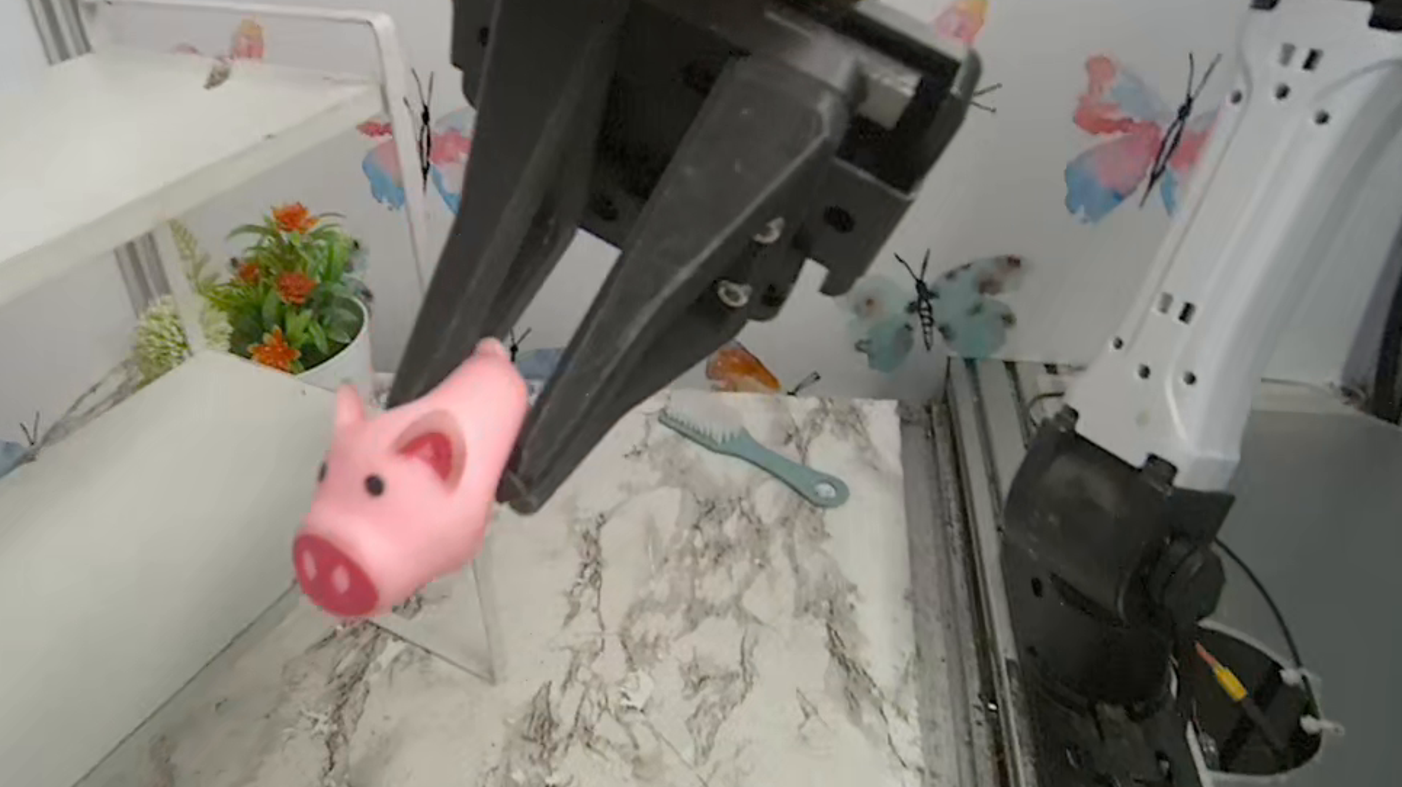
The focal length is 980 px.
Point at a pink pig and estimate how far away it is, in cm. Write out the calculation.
Position in the image: (403, 482)
Edge pixels: (325, 452), (497, 502)
Span in pixels = sqrt((497 - 325)**2 + (502 - 452)**2) = 179 px
Real span ~ 2.5 cm
Distance from the camera = focal length * real span / span in pixels = 980 * 2.5 / 179 = 13.7 cm
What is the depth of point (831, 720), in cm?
53.3
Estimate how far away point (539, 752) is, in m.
0.533
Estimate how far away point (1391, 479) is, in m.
0.638
